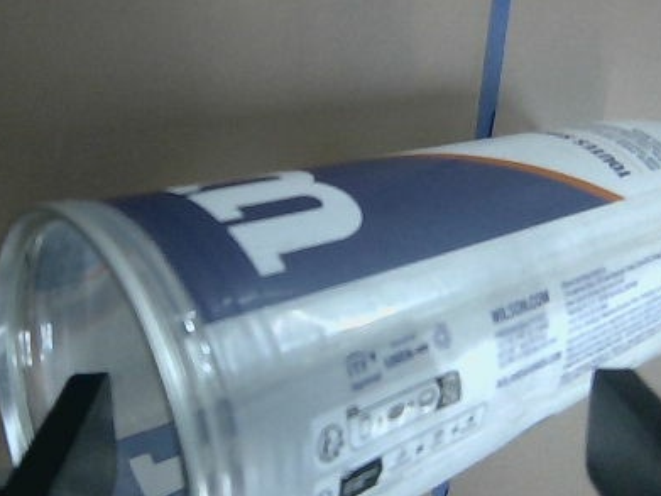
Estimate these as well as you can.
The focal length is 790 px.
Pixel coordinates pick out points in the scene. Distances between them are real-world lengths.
Distance (the spot at 413,80, the spot at 125,7): 3.9in.
the spot at 641,234 depth estimate: 7.9in.
the spot at 573,161 depth value: 8.0in.
straight-line distance the spot at 171,468 to the spot at 582,215: 4.3in.
the spot at 242,488 depth from viewpoint: 4.7in.
